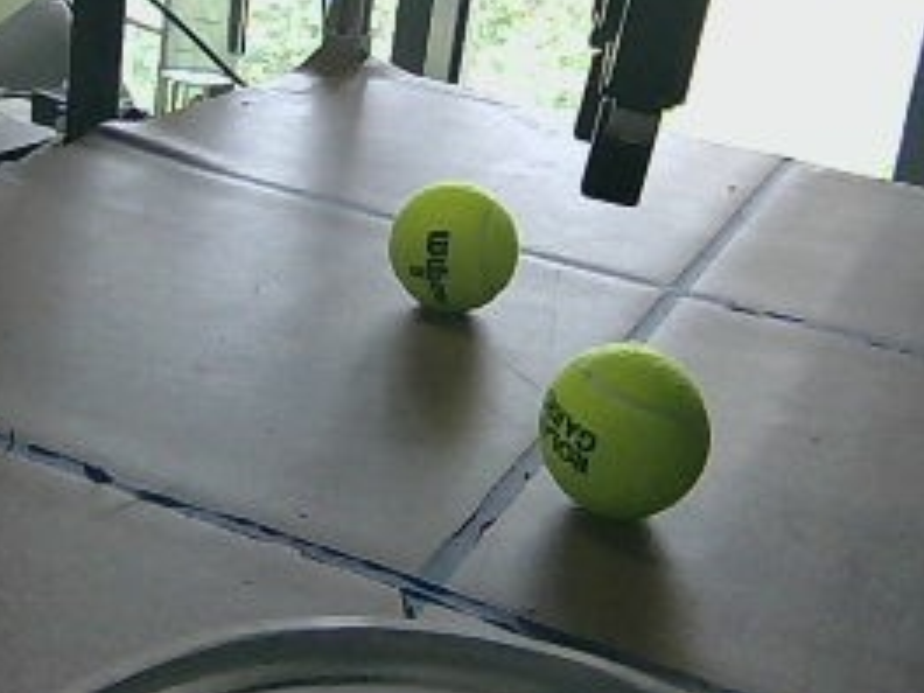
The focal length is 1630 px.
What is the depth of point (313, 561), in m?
0.58
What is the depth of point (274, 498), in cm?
62.6
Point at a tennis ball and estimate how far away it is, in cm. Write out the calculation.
Position in the image: (628, 418)
Opposite edges: (561, 369), (685, 492)
Apparent size = sqrt((685 - 561)^2 + (492 - 369)^2) = 175 px
True size ≈ 6.6 cm
Depth = focal length * true size / apparent size = 1630 * 6.6 / 175 = 61.5 cm
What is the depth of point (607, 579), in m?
0.60
